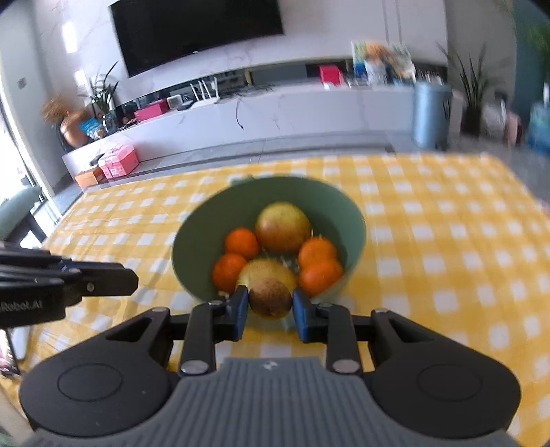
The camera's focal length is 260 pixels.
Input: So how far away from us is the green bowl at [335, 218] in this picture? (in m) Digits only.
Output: 0.299
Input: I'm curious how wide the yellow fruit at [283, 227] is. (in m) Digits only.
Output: 0.067
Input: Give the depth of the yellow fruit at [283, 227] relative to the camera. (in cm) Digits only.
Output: 29.7
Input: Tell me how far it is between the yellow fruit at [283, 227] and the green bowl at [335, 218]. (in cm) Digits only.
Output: 6.3
